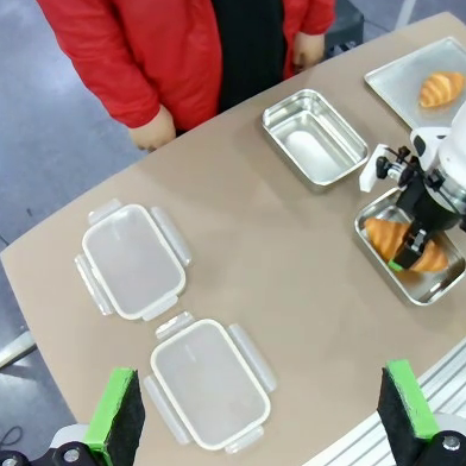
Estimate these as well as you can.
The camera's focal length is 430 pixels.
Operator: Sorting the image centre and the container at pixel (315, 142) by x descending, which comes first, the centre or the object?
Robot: the object
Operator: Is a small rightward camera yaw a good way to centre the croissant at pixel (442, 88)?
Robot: yes
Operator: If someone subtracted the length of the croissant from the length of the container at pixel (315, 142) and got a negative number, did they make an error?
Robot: yes
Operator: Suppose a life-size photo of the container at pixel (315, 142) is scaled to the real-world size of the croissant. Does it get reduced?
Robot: yes
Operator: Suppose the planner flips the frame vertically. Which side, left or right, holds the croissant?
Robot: right
